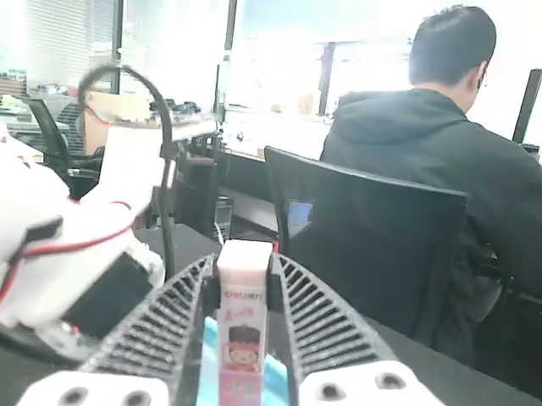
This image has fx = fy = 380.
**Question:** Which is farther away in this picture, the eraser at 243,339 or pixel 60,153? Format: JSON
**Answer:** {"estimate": "pixel 60,153"}

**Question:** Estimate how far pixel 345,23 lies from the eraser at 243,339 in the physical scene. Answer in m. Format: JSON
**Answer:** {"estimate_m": 2.84}

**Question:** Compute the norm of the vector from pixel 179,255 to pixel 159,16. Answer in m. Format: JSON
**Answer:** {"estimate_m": 2.97}

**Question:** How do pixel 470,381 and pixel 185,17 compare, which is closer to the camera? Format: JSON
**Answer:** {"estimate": "pixel 470,381"}

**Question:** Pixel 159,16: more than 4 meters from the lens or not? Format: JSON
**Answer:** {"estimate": false}

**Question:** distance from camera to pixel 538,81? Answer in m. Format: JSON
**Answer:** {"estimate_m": 1.27}

